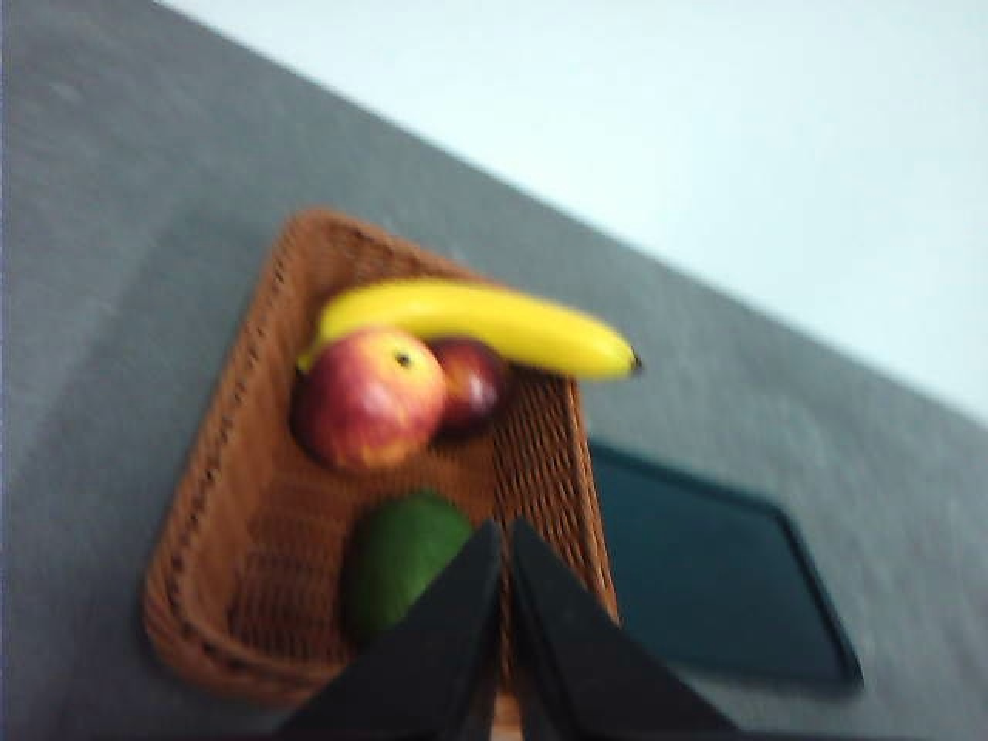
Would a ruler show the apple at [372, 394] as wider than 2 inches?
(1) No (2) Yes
2
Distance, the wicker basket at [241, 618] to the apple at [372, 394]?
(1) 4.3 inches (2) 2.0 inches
1
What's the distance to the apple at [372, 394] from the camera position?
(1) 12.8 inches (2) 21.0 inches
1
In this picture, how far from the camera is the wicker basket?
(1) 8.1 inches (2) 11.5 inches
2
